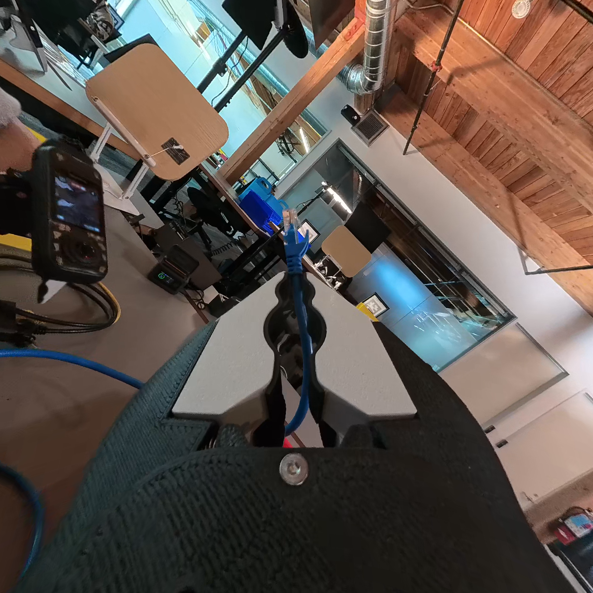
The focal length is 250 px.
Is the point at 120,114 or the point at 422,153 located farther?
the point at 422,153

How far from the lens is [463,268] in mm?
3653

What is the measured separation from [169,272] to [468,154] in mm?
4393

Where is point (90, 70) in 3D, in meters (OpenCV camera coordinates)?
(-2.640, -2.893, 3.181)

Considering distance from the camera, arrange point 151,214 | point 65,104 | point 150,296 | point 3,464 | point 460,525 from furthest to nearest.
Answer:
point 151,214 > point 65,104 > point 150,296 > point 3,464 > point 460,525

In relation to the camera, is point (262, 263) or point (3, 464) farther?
point (262, 263)

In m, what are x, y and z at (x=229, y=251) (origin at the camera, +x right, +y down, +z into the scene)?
(-0.996, -0.665, 3.707)

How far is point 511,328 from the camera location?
138.61 inches

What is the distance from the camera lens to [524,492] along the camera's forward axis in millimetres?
3501

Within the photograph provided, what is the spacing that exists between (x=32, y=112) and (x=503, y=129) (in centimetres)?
338.3

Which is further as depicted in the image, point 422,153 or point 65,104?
point 422,153

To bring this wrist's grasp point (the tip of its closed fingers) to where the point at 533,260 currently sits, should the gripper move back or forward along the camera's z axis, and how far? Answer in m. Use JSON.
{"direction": "forward", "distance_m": 3.250}

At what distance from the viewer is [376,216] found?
158.6 cm

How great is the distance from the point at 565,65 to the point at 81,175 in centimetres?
345.7

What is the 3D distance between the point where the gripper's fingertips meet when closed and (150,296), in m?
0.492

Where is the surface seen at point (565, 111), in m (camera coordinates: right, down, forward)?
(2.385, -1.647, 2.210)

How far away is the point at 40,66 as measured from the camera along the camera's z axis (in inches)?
26.02

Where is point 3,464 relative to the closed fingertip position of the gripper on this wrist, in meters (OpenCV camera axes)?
(-0.255, 0.160, 0.063)

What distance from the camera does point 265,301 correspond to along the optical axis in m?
0.108

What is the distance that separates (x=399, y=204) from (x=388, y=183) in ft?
1.186

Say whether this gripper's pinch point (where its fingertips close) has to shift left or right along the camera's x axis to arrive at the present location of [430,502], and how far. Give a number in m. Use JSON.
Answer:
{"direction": "right", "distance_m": 0.025}

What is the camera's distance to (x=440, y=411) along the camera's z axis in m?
0.064

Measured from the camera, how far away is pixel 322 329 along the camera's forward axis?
0.094 meters

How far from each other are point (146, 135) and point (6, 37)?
1.281 feet

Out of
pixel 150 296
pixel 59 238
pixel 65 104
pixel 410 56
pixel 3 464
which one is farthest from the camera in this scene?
pixel 410 56

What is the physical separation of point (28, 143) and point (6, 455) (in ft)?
0.943

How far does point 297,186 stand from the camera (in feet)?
13.652
